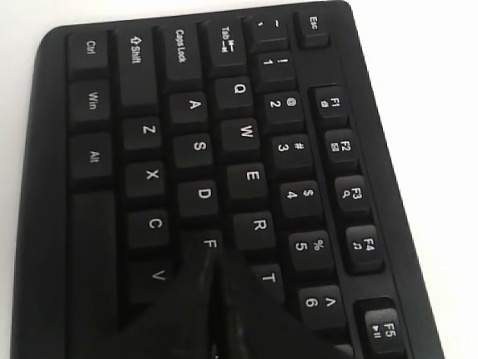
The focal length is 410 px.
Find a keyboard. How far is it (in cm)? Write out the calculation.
Position in the image: (224, 128)
Opposite edges: (21, 200), (400, 200)
Apparent span = 400 - 21 = 379 px
Real span ≈ 14.5 cm
Depth = focal length × real span / apparent span = 410 × 14.5 / 379 = 15.7 cm
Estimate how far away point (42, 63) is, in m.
0.176
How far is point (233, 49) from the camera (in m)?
0.173
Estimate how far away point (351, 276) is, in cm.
14.8
